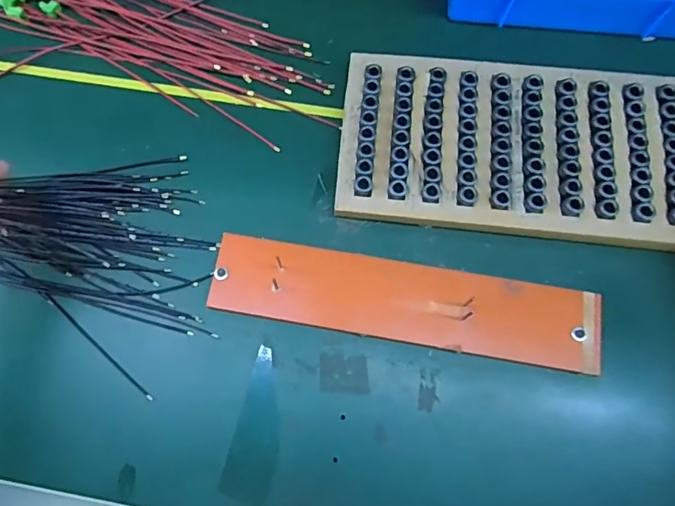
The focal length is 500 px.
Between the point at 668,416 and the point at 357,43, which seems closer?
the point at 668,416

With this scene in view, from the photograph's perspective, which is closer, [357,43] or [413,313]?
[413,313]

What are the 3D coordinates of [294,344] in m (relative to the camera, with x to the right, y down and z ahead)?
(-0.039, 0.081, 0.438)

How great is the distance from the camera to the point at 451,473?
41.4cm

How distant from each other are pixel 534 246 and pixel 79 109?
467 millimetres

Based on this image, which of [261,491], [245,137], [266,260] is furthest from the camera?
[245,137]

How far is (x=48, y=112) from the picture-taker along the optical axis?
494mm

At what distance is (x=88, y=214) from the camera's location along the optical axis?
460 mm

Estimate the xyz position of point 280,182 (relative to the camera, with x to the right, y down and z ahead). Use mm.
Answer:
(-56, -69, 484)

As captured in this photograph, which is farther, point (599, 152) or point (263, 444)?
point (599, 152)

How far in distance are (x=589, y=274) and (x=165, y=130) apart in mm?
424

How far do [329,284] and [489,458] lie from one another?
0.646 ft

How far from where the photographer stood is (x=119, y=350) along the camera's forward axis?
430 millimetres

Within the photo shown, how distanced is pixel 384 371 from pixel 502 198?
185 millimetres

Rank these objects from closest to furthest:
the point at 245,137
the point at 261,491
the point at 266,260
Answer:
the point at 261,491 < the point at 266,260 < the point at 245,137

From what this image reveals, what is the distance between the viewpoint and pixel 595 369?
0.42m

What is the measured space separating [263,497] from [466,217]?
29.5 centimetres

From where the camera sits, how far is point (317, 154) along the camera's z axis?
0.49 metres

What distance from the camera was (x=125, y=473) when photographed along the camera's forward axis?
0.40 metres

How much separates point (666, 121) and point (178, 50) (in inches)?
18.87

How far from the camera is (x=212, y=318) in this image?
1.446ft

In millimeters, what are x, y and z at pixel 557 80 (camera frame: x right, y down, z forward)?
(209, -165, 484)

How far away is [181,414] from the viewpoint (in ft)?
1.37
